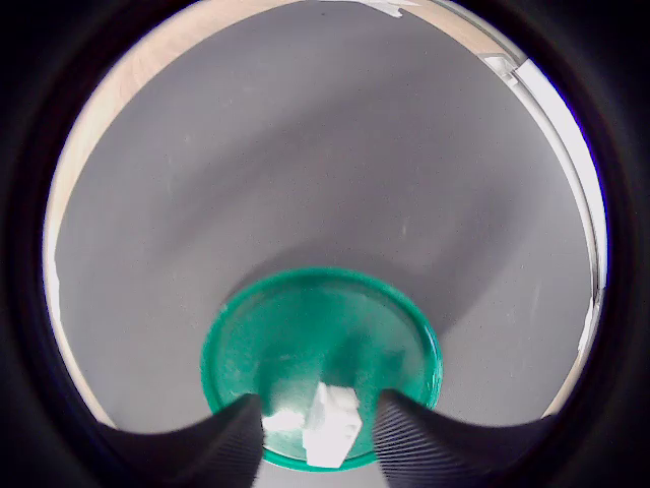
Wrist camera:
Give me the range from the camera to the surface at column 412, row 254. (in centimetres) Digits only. 9.5
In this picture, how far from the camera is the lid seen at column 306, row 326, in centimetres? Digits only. 8.8
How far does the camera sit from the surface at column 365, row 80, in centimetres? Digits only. 9.9
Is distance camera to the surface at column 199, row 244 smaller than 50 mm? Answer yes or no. no
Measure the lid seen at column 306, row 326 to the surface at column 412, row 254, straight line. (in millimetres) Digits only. 43
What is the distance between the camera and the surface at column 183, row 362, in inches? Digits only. 3.5
